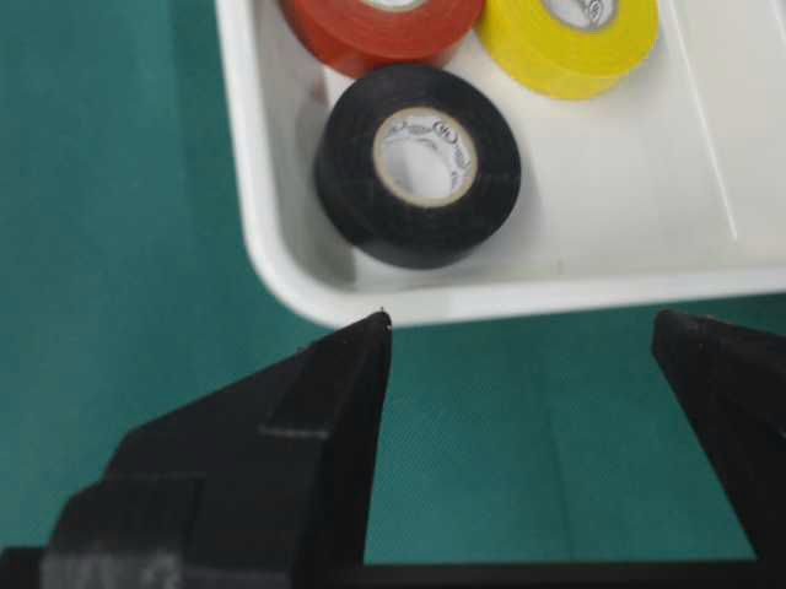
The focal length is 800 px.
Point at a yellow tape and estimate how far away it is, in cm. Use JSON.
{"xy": [571, 61], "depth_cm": 29.9}
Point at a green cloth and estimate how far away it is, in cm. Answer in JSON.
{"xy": [538, 442], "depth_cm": 27.9}
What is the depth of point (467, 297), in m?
0.238
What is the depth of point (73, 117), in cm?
26.6
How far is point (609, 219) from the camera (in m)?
0.310
